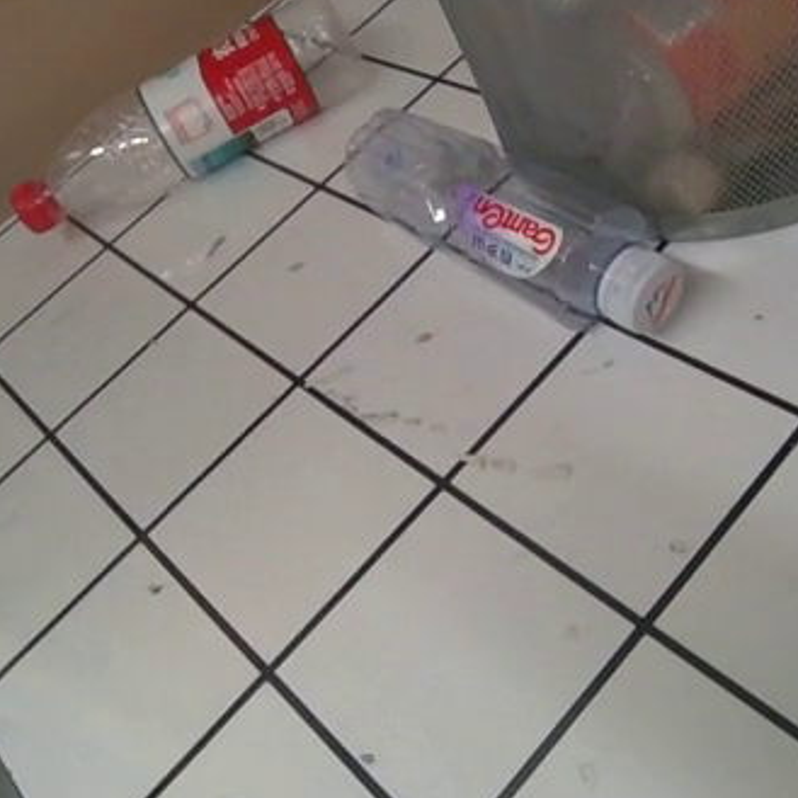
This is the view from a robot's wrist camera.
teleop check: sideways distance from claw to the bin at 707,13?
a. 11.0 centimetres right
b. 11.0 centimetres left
a
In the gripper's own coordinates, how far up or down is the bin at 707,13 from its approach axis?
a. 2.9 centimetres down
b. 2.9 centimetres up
b
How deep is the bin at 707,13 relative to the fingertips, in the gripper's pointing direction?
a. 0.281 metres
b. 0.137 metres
a
